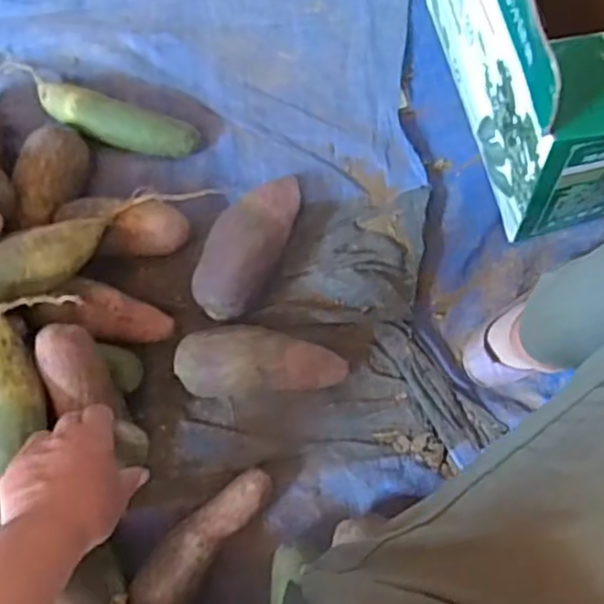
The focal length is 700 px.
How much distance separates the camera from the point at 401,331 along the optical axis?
2.491 ft

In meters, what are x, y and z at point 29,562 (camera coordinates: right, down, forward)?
(-0.146, 0.144, 0.422)

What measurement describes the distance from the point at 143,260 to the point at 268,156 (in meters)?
0.18

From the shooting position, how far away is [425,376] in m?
0.75

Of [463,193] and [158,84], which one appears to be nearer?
[463,193]

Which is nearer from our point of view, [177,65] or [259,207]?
[259,207]

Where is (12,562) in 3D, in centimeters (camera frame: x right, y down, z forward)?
(-15.4, 14.3, 42.0)

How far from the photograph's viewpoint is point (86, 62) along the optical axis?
90.3 centimetres

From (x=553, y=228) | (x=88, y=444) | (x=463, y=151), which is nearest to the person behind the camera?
(x=88, y=444)

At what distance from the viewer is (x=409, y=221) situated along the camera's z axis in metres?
0.80

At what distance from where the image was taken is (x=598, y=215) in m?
0.74

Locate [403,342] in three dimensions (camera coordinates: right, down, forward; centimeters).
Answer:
(11.4, 4.4, 75.7)

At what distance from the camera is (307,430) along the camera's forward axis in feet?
2.51

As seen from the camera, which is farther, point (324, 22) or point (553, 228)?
point (324, 22)

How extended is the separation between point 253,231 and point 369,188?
157mm

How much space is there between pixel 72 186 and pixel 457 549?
0.63 meters

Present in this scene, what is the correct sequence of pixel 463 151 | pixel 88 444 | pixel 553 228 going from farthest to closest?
pixel 463 151
pixel 553 228
pixel 88 444

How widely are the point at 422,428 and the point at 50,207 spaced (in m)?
0.48

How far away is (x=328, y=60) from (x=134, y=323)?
1.261ft

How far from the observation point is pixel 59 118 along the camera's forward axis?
851mm

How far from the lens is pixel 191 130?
831 mm

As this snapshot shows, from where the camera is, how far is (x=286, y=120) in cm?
84.8

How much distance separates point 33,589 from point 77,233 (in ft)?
1.38
